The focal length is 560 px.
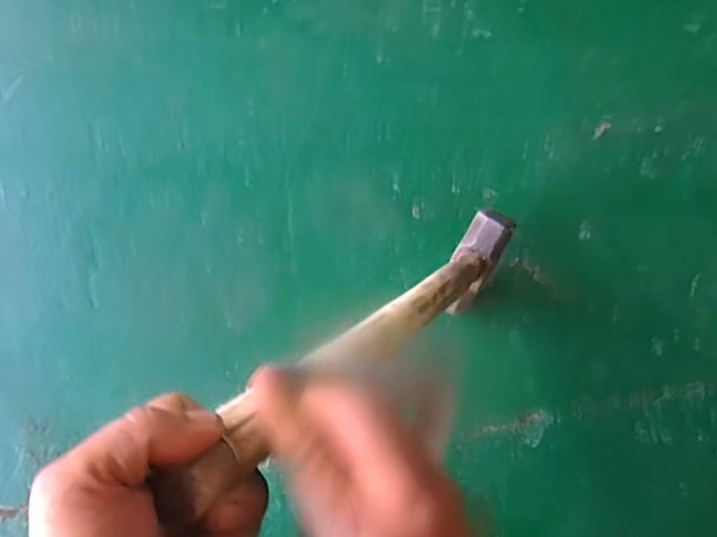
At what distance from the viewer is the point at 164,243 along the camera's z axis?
589 millimetres

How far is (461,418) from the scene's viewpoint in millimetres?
549

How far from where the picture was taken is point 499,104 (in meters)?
0.601

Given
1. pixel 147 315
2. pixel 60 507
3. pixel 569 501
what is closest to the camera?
pixel 60 507

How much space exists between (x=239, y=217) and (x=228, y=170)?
2.08 inches

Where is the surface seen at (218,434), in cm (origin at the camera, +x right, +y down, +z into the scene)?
(-5.5, 6.6, 21.7)

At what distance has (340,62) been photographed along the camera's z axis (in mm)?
608

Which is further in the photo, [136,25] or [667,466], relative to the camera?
[136,25]

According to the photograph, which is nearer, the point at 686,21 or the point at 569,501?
the point at 569,501

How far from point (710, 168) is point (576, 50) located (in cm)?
18.7

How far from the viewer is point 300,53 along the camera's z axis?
0.615 m

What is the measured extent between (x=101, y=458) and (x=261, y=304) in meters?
0.392

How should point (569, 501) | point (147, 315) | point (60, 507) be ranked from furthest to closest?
point (147, 315) → point (569, 501) → point (60, 507)

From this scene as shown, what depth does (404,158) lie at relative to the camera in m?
0.593

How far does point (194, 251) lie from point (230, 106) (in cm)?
16.0

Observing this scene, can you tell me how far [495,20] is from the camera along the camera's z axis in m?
0.614

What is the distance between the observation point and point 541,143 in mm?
592

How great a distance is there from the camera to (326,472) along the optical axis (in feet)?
0.715

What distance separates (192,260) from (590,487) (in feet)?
1.516

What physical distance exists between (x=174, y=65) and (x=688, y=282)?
58.5cm

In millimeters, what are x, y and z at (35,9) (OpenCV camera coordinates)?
(-349, -279, 627)

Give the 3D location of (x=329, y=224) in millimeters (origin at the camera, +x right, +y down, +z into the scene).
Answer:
(-30, -46, 585)
